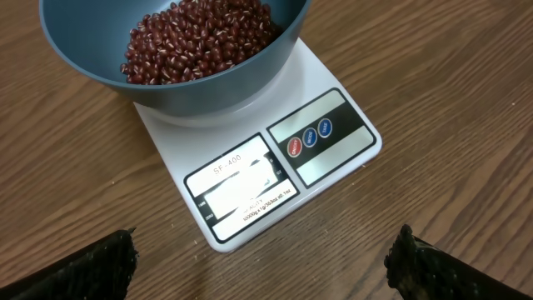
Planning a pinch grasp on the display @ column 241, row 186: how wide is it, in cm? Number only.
6.8
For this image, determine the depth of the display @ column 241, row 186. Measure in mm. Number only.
198
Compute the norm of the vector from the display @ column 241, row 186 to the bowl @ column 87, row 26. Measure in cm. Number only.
15.6
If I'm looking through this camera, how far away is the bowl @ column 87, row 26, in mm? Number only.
187
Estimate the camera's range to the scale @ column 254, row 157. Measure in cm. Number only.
20.4
